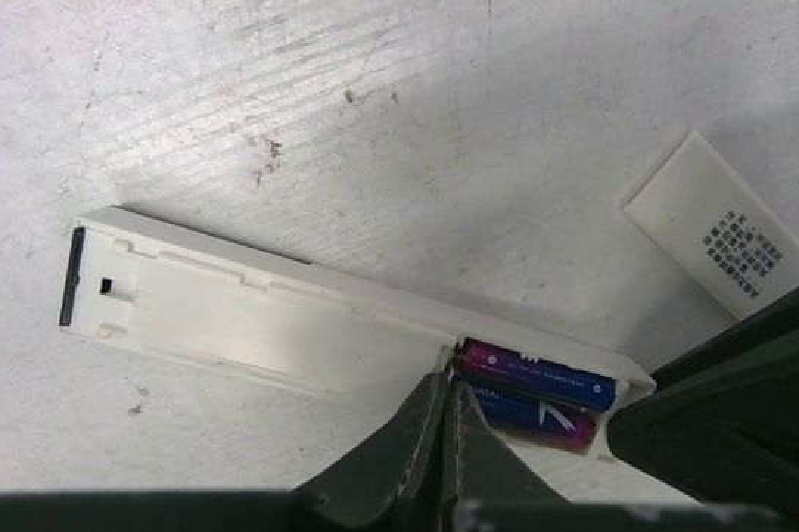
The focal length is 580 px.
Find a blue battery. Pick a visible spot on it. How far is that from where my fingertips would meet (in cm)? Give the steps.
Where the fingertips would meet: pixel (447, 391), depth ≈ 14.9 cm
Blue battery: pixel (481, 361), depth ≈ 14.9 cm
Forward = object depth - fingertip depth = 14.9 - 14.9 = 0.0 cm
Right of the fingertips ≈ 0.9 cm
Down from the fingertips ≈ -0.8 cm
Total distance = √(forward² + right² + down²) = √(0.0² + 0.9² + (-0.8)²) = 1.2 cm
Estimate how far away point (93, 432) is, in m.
0.165
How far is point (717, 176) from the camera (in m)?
0.160
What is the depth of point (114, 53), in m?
0.136
